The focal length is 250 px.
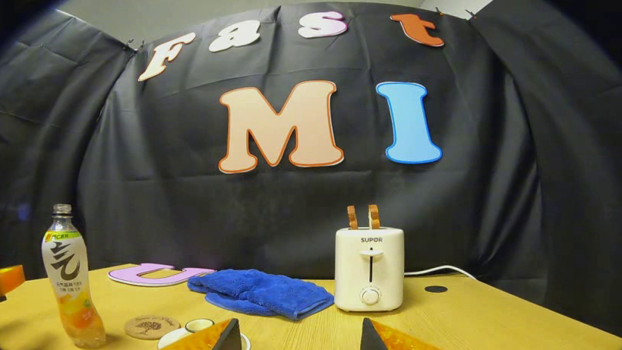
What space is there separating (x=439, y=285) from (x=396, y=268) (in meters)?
0.249

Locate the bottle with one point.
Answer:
[71, 277]

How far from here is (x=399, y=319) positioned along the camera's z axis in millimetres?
324

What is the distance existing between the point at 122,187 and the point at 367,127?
0.965 m

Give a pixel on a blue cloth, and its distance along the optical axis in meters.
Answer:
(260,292), 0.426 meters

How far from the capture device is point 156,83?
2.933ft

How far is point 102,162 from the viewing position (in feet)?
2.717

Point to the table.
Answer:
(503, 334)

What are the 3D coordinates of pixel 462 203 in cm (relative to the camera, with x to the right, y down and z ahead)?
(42.6, 7.0, 58.8)

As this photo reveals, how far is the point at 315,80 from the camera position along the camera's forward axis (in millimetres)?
775

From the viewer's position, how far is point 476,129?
2.012ft

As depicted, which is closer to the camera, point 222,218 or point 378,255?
point 378,255

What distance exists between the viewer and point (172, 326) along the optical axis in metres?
0.271

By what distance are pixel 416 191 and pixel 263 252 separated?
497 mm

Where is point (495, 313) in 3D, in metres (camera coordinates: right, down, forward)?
(0.330, 0.249, 0.265)

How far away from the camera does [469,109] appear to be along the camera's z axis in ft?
2.105

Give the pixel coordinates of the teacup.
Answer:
(200, 328)

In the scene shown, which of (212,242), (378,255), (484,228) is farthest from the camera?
(212,242)

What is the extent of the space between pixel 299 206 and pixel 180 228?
43.1cm

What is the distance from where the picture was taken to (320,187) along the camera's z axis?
2.306 ft

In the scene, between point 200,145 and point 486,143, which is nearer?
point 486,143

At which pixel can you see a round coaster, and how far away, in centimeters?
[152, 326], 25.3 centimeters

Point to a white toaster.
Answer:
[369,267]
